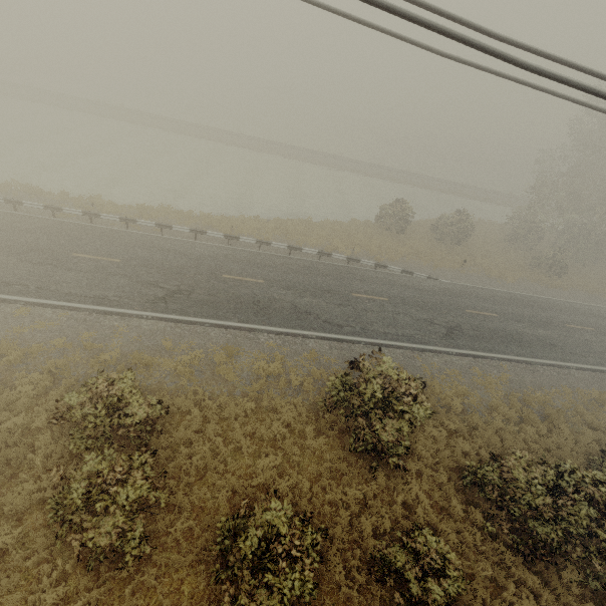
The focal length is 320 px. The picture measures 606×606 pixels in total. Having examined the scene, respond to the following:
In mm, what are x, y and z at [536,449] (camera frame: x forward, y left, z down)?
(12910, -9205, 5783)

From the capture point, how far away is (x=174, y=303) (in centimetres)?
1484

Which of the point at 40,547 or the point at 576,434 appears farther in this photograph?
the point at 576,434

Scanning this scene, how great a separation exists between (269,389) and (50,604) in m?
7.54

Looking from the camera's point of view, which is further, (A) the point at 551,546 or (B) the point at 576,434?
(B) the point at 576,434

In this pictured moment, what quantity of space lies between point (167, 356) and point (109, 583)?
22.3ft

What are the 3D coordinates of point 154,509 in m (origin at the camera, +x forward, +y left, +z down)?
(8.69, 4.00, 5.51)

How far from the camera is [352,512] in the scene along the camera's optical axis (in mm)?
9741

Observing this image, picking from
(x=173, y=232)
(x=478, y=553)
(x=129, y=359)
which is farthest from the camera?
(x=173, y=232)

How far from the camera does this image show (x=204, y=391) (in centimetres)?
1185

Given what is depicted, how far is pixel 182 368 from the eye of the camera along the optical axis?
12063 mm

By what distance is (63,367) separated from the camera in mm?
10849

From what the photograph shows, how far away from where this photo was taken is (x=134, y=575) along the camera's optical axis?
7.46 m

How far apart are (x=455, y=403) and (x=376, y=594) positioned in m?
7.54

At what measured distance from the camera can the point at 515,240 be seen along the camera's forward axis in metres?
31.3

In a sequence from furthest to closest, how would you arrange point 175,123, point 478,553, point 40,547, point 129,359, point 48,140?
point 175,123
point 48,140
point 129,359
point 478,553
point 40,547

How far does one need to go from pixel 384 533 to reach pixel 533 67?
1113cm

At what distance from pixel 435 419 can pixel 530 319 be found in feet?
41.3

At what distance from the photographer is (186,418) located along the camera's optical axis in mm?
10899

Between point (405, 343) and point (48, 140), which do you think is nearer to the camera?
point (405, 343)

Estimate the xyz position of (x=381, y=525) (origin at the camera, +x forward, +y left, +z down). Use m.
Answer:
(9.48, -2.28, 6.42)
